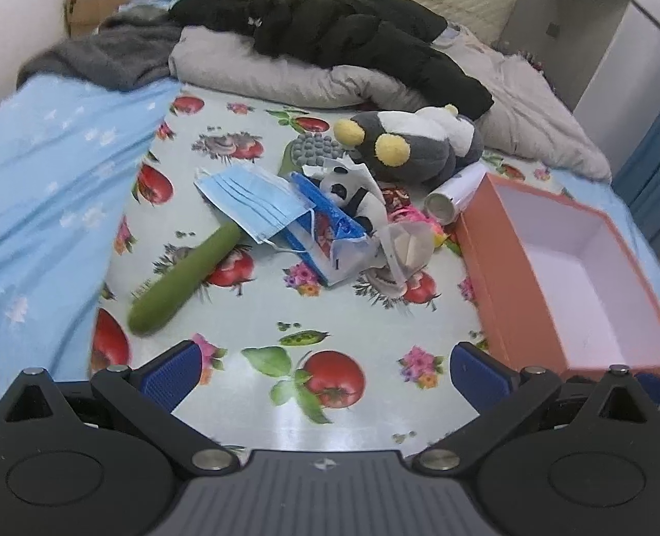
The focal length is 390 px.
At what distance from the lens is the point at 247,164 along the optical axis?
0.579m

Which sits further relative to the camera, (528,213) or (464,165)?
(464,165)

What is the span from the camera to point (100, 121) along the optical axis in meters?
0.589

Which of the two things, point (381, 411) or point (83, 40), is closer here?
point (381, 411)

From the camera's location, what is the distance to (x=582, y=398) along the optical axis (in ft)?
0.252

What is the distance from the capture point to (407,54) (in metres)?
0.726

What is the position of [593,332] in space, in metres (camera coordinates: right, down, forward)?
(0.449, 0.113, 0.541)

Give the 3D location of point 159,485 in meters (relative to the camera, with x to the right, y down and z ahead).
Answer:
(-0.026, 0.034, 0.049)

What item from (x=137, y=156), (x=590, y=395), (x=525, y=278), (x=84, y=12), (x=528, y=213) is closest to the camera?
(x=590, y=395)

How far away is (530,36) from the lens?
177.9 centimetres

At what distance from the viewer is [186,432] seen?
0.066m

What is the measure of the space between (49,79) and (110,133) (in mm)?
361

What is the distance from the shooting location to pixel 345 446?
1.165 ft

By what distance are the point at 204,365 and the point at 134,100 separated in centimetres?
58.2

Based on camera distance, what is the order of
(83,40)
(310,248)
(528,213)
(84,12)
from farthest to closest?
(84,12)
(83,40)
(528,213)
(310,248)

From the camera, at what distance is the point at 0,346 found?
0.985 ft

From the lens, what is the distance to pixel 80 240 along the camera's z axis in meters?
0.419

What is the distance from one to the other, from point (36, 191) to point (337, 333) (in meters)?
0.484

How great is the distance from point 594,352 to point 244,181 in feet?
2.034

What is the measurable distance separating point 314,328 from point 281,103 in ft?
1.789

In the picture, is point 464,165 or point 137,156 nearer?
point 137,156

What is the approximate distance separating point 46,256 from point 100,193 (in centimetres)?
13.3

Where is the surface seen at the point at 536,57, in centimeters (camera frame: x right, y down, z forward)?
(128.7, -129.1, 187.9)
